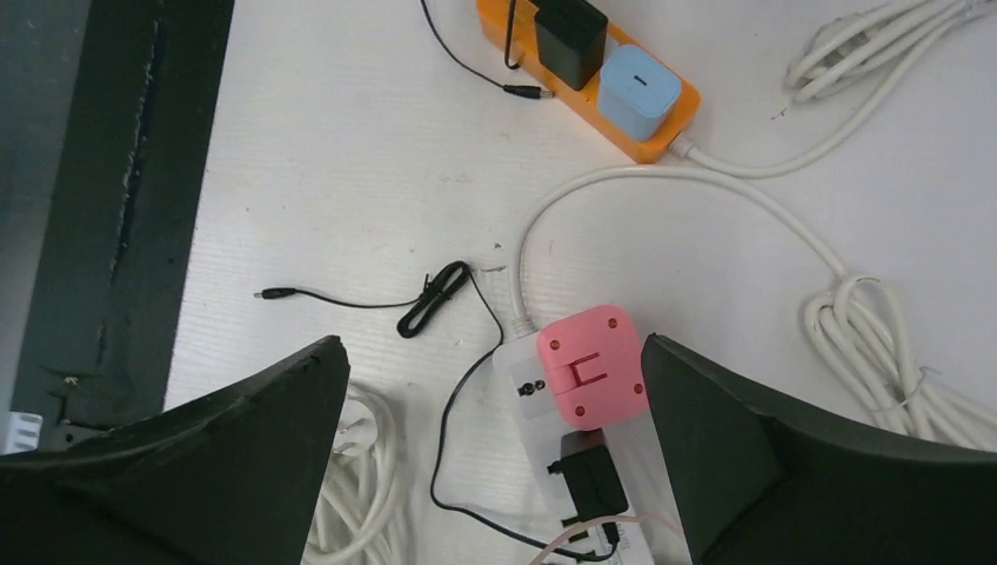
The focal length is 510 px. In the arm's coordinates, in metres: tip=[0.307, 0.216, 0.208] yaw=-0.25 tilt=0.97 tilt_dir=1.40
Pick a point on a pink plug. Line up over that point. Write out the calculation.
Pink plug: pixel (590, 365)
Where the gripper would land: (530, 339)
Error right in the image ≈ 0.035 m
Error up in the image ≈ -0.015 m
Image right, in the arm's axes = (cos(yaw), sin(yaw)) = (cos(-0.25), sin(-0.25)) = (0.969, -0.247)
Image up, in the arm's axes = (-sin(yaw), cos(yaw)) = (0.247, 0.969)
Move = error right × image right + error up × image up = 0.035 × (0.969, -0.247) + (-0.015) × (0.247, 0.969) = (0.030, -0.023) m
Target = tip + move = (0.307, 0.216) + (0.030, -0.023) = (0.337, 0.193) m
Distance to move = √(0.030² + (-0.023)²) = 0.038 m
Lined up before the move (within 0.02 m)? 0.038 ≥ 0.02, so no
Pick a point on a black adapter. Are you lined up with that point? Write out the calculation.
Black adapter: pixel (591, 473)
Where the gripper would land: (530, 339)
Error right in the image ≈ 0.032 m
Error up in the image ≈ -0.066 m
Image right, in the arm's axes = (cos(yaw), sin(yaw)) = (cos(-0.25), sin(-0.25)) = (0.969, -0.247)
Image up, in the arm's axes = (-sin(yaw), cos(yaw)) = (0.247, 0.969)
Move = error right × image right + error up × image up = 0.032 × (0.969, -0.247) + (-0.066) × (0.247, 0.969) = (0.015, -0.072) m
Target = tip + move = (0.307, 0.216) + (0.015, -0.072) = (0.322, 0.144) m
Distance to move = √(0.015² + (-0.072)²) = 0.074 m
Lined up (within 0.02 m)? 0.074 ≥ 0.02, so no
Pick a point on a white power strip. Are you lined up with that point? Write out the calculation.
White power strip: pixel (526, 394)
Where the gripper would land: (530, 339)
Error right in the image ≈ -0.004 m
Error up in the image ≈ -0.034 m
Image right, in the arm's axes = (cos(yaw), sin(yaw)) = (cos(-0.25), sin(-0.25)) = (0.969, -0.247)
Image up, in the arm's axes = (-sin(yaw), cos(yaw)) = (0.247, 0.969)
Move = error right × image right + error up × image up = -0.004 × (0.969, -0.247) + (-0.034) × (0.247, 0.969) = (-0.012, -0.032) m
Target = tip + move = (0.307, 0.216) + (-0.012, -0.032) = (0.295, 0.184) m
Distance to move = √((-0.012)² + (-0.032)²) = 0.034 m
Lined up (within 0.02 m)? 0.034 ≥ 0.02, so no
